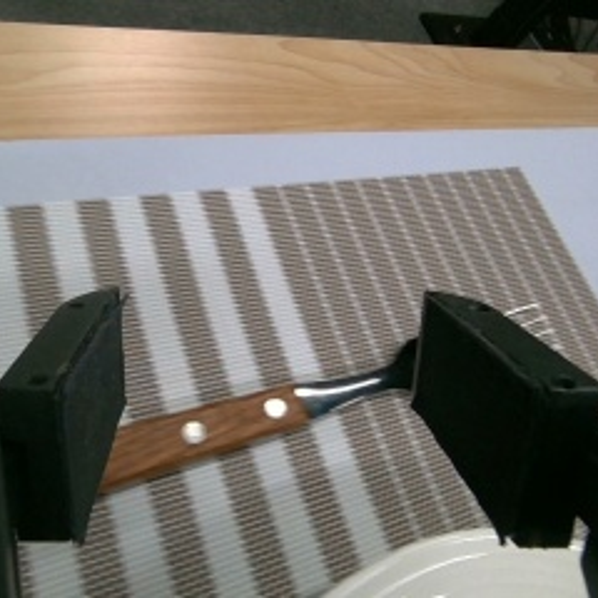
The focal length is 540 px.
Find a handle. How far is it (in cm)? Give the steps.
Location: (170, 442)
Endpoints: (189, 409), (205, 456)
Size in the image = sqrt((205 - 189)^2 + (456 - 409)^2) = 50 px
Actual size: about 1.4 cm
Distance from the camera = focal length * actual size / size in the image = 540 * 1.4 / 50 = 15.1 cm
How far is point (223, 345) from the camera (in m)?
0.18
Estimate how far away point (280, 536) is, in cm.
15.9
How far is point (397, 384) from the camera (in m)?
0.19
